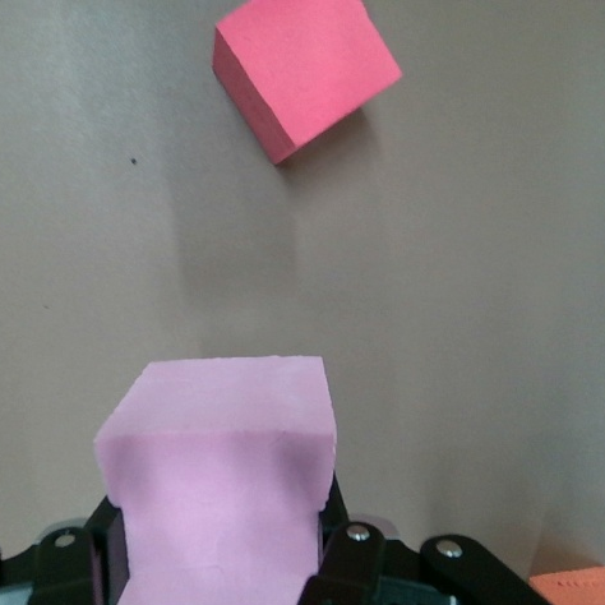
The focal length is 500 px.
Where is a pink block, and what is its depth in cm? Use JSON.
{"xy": [215, 452], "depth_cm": 12.3}
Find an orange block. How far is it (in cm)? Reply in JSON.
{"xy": [592, 590], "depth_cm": 32.8}
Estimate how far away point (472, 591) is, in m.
0.092
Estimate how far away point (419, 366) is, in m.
0.306
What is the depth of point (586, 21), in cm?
28.2
